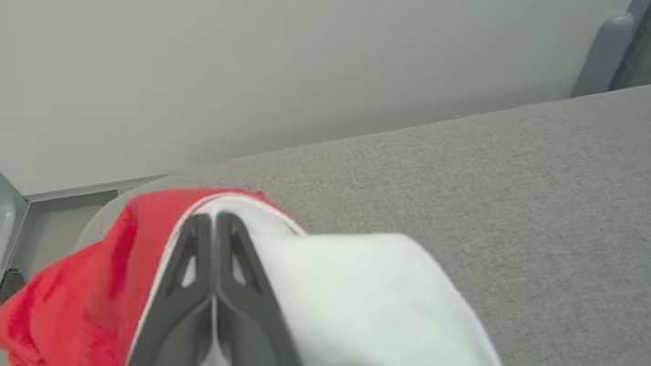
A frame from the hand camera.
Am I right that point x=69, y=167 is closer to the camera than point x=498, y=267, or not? No
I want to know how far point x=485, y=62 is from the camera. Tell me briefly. Judging by eye, point x=485, y=62 is 65.4 cm from the camera.
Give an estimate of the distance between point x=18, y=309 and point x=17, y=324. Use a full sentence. The real-world distance between point x=18, y=309 and point x=17, y=324 is approximately 1.1 cm.
